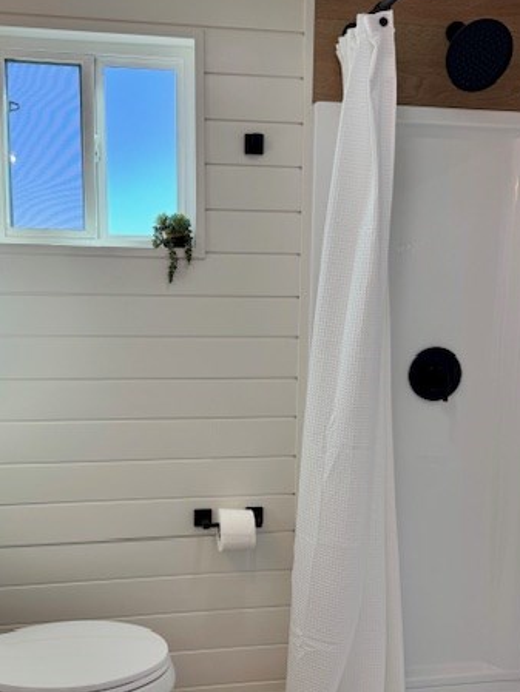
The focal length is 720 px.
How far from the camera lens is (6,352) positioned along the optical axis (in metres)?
2.15

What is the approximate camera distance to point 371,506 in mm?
2105

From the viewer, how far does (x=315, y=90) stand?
88.3 inches

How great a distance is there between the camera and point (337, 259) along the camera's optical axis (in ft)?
6.82

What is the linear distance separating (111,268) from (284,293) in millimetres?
541

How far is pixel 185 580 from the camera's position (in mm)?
2305

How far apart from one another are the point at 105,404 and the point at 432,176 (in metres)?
1.27

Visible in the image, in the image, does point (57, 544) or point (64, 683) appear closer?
point (64, 683)

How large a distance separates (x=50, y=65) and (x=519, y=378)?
181 cm

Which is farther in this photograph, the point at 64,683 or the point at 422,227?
the point at 422,227

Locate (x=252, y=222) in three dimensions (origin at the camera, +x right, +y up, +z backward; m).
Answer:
(-0.02, 0.38, -2.26)

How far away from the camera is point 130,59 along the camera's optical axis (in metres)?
2.27

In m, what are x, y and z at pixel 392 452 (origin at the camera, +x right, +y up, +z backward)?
(0.41, -0.33, -2.22)

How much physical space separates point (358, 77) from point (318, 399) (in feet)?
2.96

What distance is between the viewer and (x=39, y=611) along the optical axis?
221cm

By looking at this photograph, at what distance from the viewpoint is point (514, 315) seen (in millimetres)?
2446

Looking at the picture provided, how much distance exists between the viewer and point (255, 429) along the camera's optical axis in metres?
2.32

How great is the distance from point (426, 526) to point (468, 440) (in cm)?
33

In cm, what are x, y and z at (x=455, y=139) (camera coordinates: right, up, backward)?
(63, 66, -237)

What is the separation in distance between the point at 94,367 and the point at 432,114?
4.32 ft

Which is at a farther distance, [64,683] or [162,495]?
[162,495]
